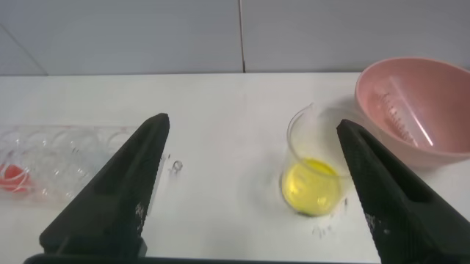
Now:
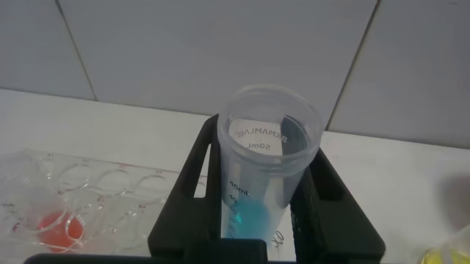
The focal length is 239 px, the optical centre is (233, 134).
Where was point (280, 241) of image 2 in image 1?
[179, 168]
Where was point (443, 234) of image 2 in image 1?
[315, 148]
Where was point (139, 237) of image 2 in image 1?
[72, 177]
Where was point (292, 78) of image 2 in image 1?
[194, 29]
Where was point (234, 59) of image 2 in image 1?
[138, 20]
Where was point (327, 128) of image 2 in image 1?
[244, 70]
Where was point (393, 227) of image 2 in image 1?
[275, 148]
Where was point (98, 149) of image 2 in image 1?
[50, 117]
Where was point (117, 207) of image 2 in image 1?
[45, 157]
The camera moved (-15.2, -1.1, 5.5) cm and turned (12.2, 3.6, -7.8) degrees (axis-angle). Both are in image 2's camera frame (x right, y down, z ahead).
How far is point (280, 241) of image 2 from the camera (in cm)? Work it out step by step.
Same point in image 1: (179, 168)
Lens distortion: small
With the camera's turn undone = (179, 168) rotated by (-12.2, -3.6, 7.8) degrees = (152, 214)
Parallax in x = 152 - 280 = -128 px
Pixels from centre = 152 - 233 = -81 px
Depth = (focal length · move right - pixels from centre · move ahead) / parallax = (239 · (-15.2) - (-81) · 5.5) / (-128) = (-3632.8 - (-445.5)) / (-128) = -3187.3 / (-128) = 24.9 cm
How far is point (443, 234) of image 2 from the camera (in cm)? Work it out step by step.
Same point in image 1: (315, 148)
Lens distortion: small
With the camera's turn undone = (315, 148) rotated by (-12.2, -3.6, 7.8) degrees = (295, 210)
Parallax in x = 295 - 443 = -148 px
Pixels from centre = 295 - 233 = 62 px
Depth = (focal length · move right - pixels from centre · move ahead) / parallax = (239 · (-15.2) - 62 · 5.5) / (-148) = (-3632.8 - 341) / (-148) = -3973.8 / (-148) = 26.9 cm
